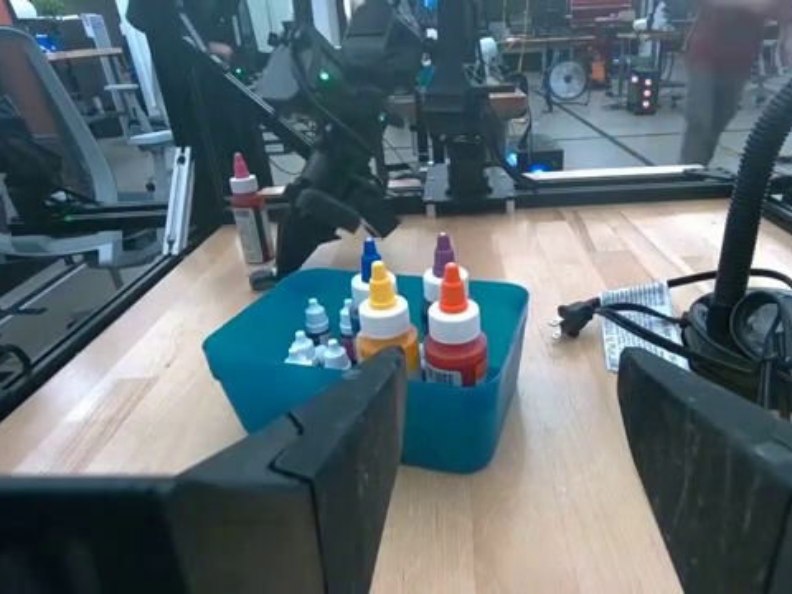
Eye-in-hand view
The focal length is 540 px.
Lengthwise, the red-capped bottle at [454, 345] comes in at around 2.4 inches.
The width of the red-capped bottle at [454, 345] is 1.0 inches.
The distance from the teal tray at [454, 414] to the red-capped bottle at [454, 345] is 1.4 inches.
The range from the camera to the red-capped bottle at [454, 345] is 10.7 inches.
